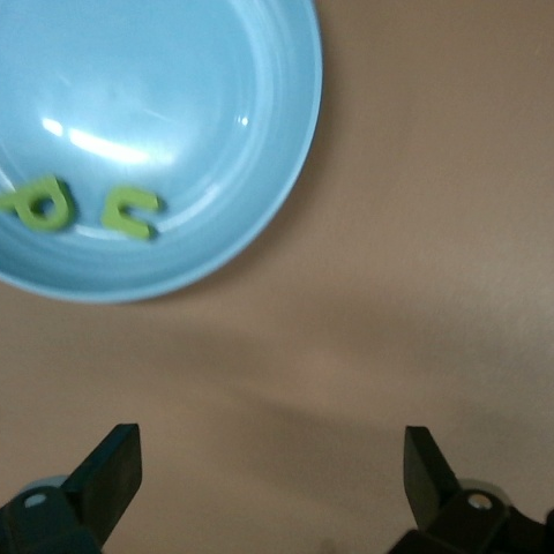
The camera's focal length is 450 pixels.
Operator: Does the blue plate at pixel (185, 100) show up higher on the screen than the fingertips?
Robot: Yes.
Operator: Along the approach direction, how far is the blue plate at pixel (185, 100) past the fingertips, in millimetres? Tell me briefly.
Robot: About 63 mm along the axis.
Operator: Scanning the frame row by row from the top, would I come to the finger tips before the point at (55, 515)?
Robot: Yes.
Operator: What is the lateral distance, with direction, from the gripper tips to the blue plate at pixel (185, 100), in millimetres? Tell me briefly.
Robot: 45 mm to the left.
